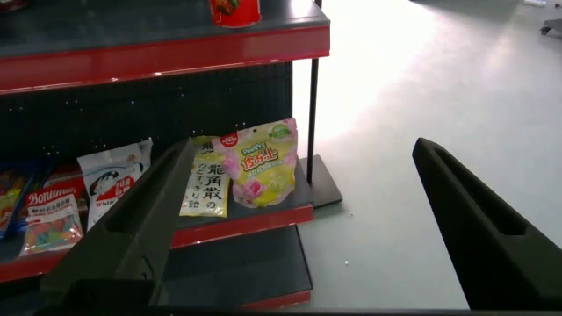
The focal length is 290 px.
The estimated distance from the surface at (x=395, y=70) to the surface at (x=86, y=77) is 210 cm.
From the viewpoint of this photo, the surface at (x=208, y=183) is 70 cm away.
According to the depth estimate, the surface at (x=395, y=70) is 208 cm from the camera.
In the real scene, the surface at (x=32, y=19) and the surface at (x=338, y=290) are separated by 114 cm, point to point.
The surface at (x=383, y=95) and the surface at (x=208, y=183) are 154 cm apart.
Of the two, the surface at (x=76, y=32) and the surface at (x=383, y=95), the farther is the surface at (x=383, y=95).
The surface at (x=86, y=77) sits 34 cm from the camera.
